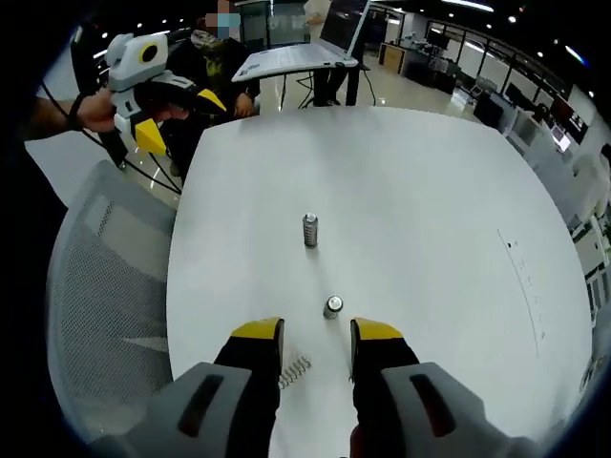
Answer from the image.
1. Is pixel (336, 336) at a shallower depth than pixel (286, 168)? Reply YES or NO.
YES
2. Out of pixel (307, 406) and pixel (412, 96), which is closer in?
pixel (307, 406)
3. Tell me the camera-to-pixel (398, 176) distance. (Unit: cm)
32.8
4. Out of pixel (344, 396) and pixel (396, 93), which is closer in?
pixel (344, 396)
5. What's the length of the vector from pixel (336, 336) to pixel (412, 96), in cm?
360.5
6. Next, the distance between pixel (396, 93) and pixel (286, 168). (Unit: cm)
322.2
